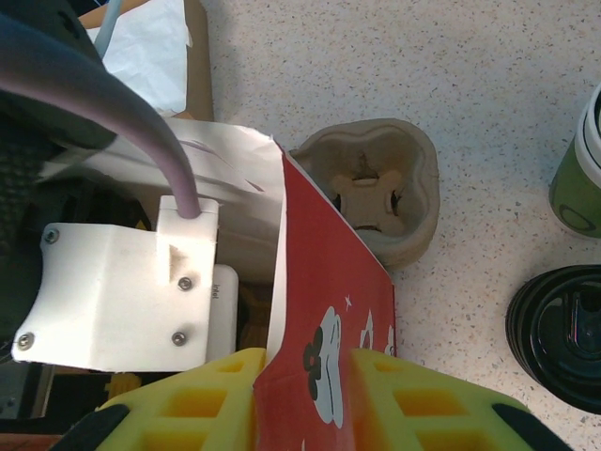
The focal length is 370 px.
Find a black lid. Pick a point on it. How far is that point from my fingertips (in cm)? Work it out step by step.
Where the fingertips would meet: pixel (307, 365), depth ≈ 9.3 cm
Black lid: pixel (563, 338), depth ≈ 23.9 cm
Forward = object depth - fingertip depth = 23.9 - 9.3 = 14.6 cm
Right of the fingertips ≈ 17.1 cm
Down from the fingertips ≈ 3.7 cm
Distance = √(forward² + right² + down²) = √(14.6² + 17.1² + 3.7²) = 22.8 cm
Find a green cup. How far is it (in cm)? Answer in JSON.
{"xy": [577, 178], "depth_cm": 22.9}
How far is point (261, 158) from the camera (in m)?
0.094
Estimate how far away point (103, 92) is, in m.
0.062
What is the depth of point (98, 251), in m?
0.135
